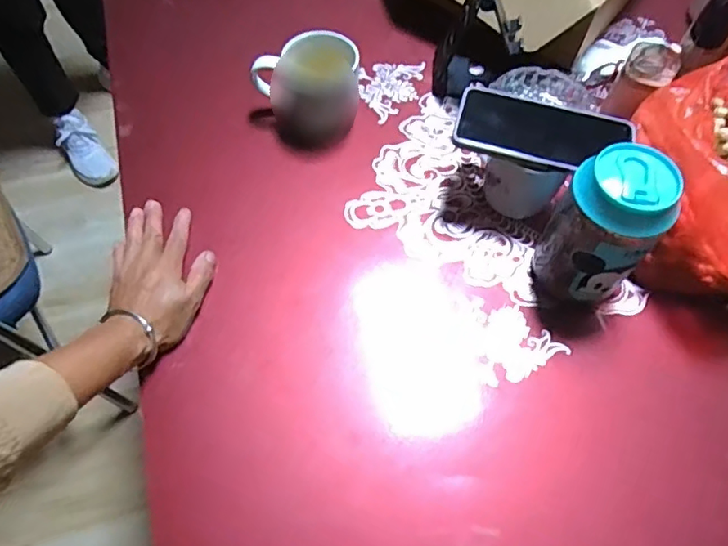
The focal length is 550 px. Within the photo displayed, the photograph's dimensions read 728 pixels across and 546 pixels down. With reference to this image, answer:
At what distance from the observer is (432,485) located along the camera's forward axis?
1.455ft

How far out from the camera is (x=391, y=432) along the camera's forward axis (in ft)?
1.50

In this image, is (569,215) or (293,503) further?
(569,215)

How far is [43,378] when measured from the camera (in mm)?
368

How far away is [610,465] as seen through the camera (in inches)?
17.96

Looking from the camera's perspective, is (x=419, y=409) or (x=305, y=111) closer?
(x=419, y=409)

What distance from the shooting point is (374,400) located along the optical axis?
0.47m

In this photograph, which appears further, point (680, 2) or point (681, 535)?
point (680, 2)

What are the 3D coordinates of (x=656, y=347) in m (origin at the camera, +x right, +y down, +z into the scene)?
(0.268, 0.069, 0.508)

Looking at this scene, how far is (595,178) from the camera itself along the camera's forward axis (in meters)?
0.43

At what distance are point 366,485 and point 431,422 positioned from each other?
7.4 centimetres

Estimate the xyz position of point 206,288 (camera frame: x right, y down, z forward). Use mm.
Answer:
(-147, 14, 517)

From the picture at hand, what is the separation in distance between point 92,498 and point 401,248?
103.5 centimetres

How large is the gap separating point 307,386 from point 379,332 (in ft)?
0.27

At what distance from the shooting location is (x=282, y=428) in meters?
0.46

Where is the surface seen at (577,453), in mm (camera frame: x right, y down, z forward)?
(178, 150, 461)

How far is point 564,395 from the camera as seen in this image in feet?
1.59

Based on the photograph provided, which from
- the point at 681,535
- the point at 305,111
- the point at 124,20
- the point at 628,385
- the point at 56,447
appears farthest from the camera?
the point at 56,447

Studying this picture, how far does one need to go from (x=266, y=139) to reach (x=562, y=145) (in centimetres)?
32.1

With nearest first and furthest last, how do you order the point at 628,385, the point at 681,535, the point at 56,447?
1. the point at 681,535
2. the point at 628,385
3. the point at 56,447

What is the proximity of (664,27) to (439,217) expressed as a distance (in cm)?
45.7

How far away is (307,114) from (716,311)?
45.5cm

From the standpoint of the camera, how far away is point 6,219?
0.97m
